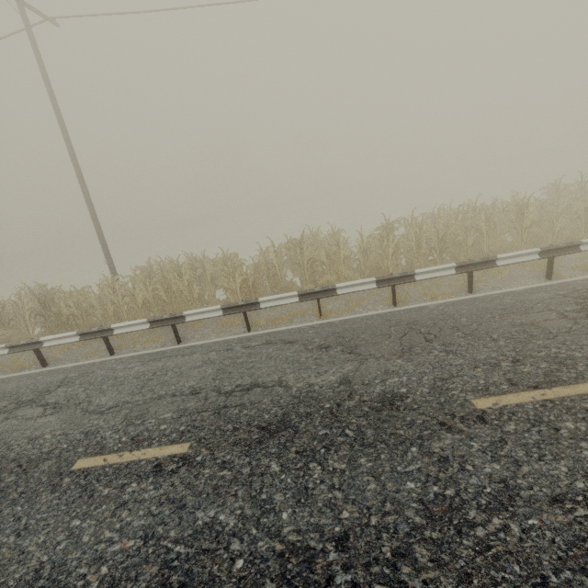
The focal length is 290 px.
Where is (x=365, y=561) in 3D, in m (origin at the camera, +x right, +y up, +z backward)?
(0.65, -2.43, -2.67)

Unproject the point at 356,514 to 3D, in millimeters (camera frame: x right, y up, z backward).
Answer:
(651, -2276, -3041)

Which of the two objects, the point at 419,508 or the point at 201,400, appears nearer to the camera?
the point at 419,508

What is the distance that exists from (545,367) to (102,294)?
1316 cm

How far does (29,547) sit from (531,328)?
26.5ft

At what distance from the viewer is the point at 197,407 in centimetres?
512

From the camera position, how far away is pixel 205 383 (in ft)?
19.0

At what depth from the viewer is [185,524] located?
327 centimetres

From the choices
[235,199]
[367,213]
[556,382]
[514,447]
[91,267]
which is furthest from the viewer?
[235,199]

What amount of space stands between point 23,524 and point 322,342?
17.1ft

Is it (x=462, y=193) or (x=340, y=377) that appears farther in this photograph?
(x=462, y=193)

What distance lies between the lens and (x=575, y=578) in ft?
7.63

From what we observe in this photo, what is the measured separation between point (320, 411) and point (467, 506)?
6.79ft

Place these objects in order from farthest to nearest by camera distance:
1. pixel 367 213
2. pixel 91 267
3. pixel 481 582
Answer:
pixel 91 267 > pixel 367 213 > pixel 481 582

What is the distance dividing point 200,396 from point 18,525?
2.63 meters

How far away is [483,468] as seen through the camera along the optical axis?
3234mm

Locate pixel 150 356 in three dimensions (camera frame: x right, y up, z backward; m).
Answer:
(-3.67, -1.61, -7.50)

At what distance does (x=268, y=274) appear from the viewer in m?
10.9

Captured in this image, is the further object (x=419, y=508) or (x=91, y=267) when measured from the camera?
(x=91, y=267)

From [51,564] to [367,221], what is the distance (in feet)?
83.7

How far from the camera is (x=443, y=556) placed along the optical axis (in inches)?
102
